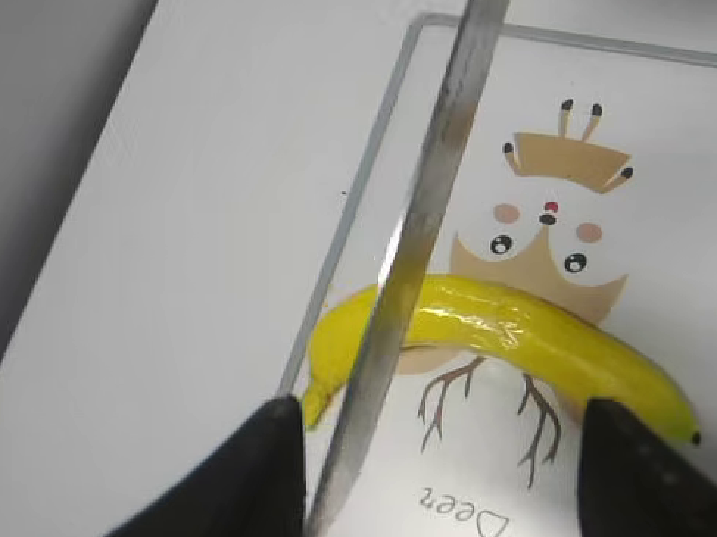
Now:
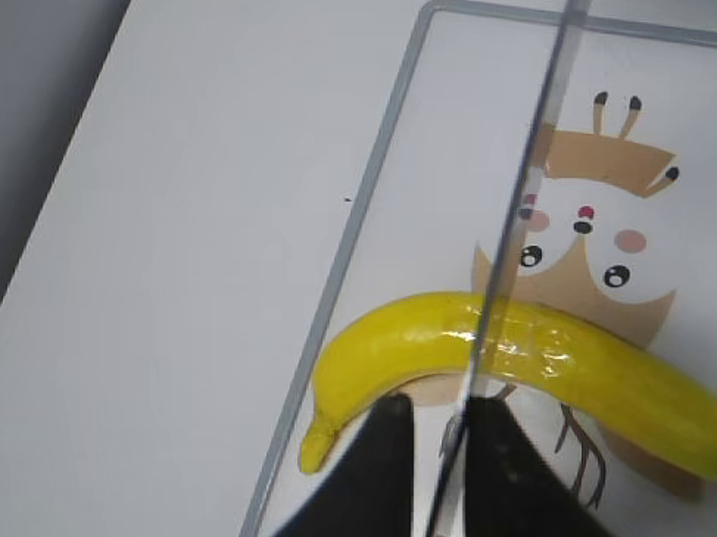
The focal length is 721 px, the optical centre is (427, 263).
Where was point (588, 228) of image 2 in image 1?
[552, 220]
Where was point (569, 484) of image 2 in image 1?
[529, 443]
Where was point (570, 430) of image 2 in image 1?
[530, 396]
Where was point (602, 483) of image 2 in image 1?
[557, 441]
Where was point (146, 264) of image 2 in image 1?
[165, 248]
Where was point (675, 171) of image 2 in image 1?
[629, 170]
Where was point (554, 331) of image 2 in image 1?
[515, 309]
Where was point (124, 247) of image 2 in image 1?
[146, 233]
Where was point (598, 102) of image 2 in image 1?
[564, 108]
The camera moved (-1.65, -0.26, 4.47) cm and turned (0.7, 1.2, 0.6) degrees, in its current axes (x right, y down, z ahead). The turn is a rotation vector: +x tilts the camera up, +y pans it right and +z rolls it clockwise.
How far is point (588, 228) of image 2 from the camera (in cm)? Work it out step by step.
Same point in image 1: (552, 220)
Lens distortion: small
Without the rotation = (552, 220) rotated by (-0.7, -1.2, -0.6) degrees = (536, 228)
Shift in x = 536 − 588 = -52 px
Pixels from centre = 536 − 427 = 109 px
Depth = (focal length × move right − pixels from centre × move ahead) ÷ shift = (721 × (-1.65) − 109 × 4.47) ÷ (-52) = (-1189.65 − 487.23) ÷ (-52) = -1676.88 ÷ (-52) = 32.2 cm
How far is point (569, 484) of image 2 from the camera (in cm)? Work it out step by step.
Same point in image 1: (529, 443)
Lens distortion: small
Without the rotation = (529, 443) rotated by (-0.7, -1.2, -0.6) degrees = (516, 451)
Shift in x = 516 − 569 = -53 px
Pixels from centre = 516 − 427 = 89 px
Depth = (focal length × move right − pixels from centre × move ahead) ÷ shift = (721 × (-1.65) − 89 × 4.47) ÷ (-53) = (-1189.65 − 397.83) ÷ (-53) = -1587.48 ÷ (-53) = 30.0 cm
